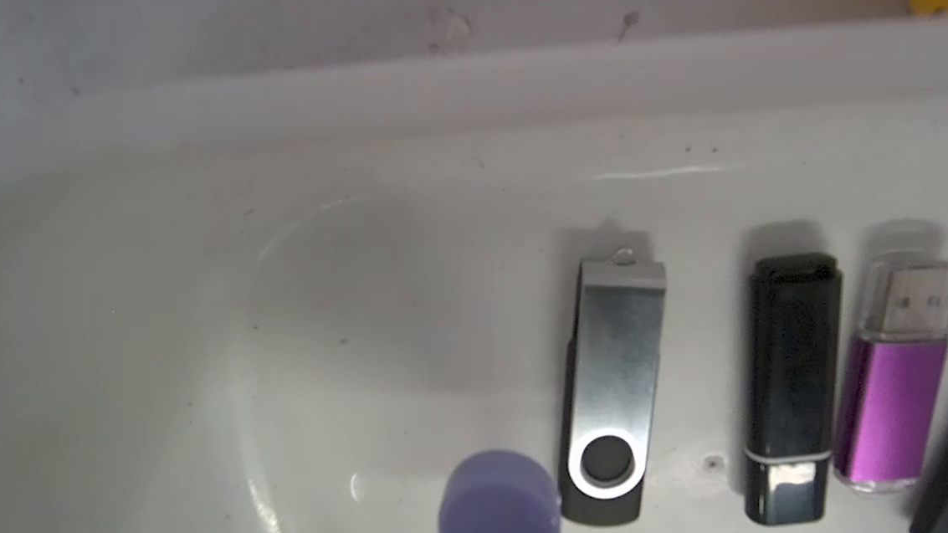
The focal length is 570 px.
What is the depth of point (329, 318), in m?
0.121
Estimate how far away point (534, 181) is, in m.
0.113
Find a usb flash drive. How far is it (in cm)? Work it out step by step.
Pixel: (906, 297)
Edge pixels: (873, 492), (916, 254)
Size in pixels = √((916 - 873)² + (492 - 254)²) = 242 px
Actual size ≈ 5.0 cm
Depth = focal length × actual size / size in pixels = 570 × 5.0 / 242 = 11.8 cm
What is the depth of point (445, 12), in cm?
10.4
